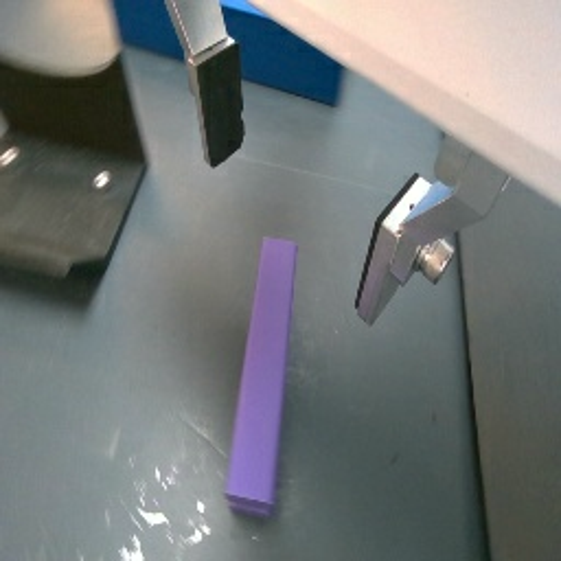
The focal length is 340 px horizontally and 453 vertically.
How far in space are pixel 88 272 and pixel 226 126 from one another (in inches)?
5.54

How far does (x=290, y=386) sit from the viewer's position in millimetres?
211

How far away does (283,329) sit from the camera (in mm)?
169

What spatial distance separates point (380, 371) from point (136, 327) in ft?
0.519

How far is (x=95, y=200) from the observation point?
25.2cm

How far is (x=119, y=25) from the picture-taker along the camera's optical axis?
33.2 cm

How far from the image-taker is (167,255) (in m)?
0.245

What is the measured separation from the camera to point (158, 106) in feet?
1.014

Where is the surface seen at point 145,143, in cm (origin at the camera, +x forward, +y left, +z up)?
(28.9, 10.9, 8.7)

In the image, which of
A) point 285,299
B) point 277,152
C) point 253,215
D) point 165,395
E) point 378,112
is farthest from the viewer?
point 378,112

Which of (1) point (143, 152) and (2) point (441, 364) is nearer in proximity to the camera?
(2) point (441, 364)

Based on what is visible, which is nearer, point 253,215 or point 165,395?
point 165,395

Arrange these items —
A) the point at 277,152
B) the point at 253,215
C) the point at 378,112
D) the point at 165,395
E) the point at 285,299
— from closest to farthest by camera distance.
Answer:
the point at 285,299, the point at 165,395, the point at 253,215, the point at 277,152, the point at 378,112

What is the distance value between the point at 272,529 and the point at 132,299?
0.139 metres

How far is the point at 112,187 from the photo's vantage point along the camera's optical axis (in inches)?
10.17

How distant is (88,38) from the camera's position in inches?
13.61

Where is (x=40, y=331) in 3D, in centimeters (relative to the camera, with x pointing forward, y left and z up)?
(21.6, 14.9, -2.5)

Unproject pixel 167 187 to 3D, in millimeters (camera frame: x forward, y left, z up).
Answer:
(271, 84, 56)

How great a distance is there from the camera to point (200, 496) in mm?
184

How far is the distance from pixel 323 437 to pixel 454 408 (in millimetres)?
85

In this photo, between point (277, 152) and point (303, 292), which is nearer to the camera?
point (303, 292)

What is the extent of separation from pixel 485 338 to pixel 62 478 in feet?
0.841

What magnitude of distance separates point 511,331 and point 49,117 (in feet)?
1.113
